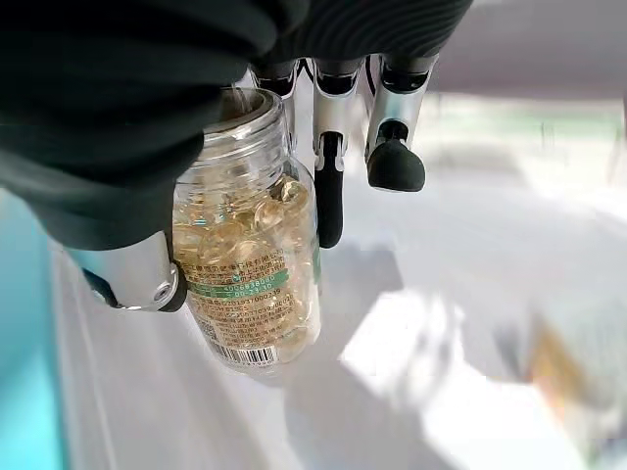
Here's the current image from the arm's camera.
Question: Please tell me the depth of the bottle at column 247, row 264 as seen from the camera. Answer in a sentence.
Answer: The range from the camera to the bottle at column 247, row 264 is 8.5 centimeters.

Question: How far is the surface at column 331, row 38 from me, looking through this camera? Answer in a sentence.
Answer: The range from the camera to the surface at column 331, row 38 is 6.1 centimeters.

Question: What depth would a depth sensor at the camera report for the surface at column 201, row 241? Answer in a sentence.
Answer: The surface at column 201, row 241 lies at roughly 8.3 centimeters from the camera.

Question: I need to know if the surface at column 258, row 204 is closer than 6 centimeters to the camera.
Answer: No

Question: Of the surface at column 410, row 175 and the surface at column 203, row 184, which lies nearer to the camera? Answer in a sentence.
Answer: The surface at column 410, row 175 and the surface at column 203, row 184 differ in depth, and the closer of them is the surface at column 203, row 184.

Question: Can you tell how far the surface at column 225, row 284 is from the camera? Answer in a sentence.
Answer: In camera coordinates, the surface at column 225, row 284 has a depth of 8.7 centimeters.

